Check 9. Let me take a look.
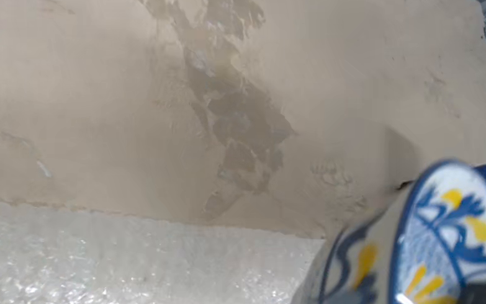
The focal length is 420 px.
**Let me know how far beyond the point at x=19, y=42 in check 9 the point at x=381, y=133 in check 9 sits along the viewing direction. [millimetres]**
Roughly 236 millimeters.

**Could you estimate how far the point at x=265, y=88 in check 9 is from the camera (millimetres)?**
Roughly 321 millimeters.

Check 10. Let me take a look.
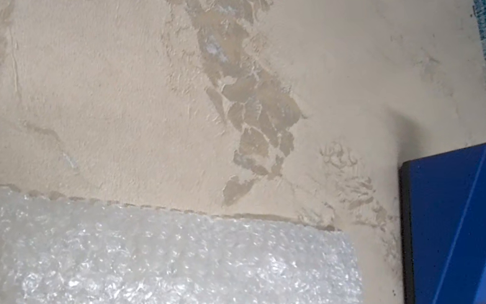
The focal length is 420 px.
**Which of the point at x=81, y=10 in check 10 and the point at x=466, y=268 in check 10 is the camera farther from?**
The point at x=466, y=268 in check 10.

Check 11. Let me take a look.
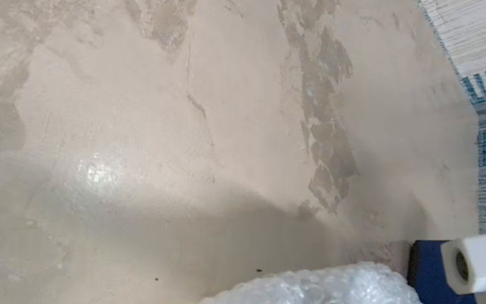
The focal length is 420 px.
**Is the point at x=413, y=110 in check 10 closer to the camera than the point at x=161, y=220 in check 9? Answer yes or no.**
No.

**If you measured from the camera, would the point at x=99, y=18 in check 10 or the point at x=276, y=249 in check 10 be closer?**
The point at x=99, y=18 in check 10.

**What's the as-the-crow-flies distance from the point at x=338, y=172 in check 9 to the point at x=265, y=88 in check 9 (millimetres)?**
Roughly 90 millimeters.

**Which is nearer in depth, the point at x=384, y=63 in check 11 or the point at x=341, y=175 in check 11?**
The point at x=341, y=175 in check 11.

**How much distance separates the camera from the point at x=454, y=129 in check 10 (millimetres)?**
Roughly 554 millimeters.

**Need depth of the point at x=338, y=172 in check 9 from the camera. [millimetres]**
Roughly 362 millimeters.

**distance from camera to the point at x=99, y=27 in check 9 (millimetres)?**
Roughly 228 millimeters.

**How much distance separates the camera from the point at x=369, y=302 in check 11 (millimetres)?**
Roughly 226 millimeters.

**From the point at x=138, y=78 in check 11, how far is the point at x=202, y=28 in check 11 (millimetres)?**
Roughly 61 millimeters.

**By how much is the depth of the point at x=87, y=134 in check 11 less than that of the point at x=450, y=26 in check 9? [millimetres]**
451 millimeters.

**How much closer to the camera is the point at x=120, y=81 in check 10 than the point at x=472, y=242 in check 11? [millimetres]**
95 millimeters.

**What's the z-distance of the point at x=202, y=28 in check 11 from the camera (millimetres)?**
Roughly 249 millimeters.

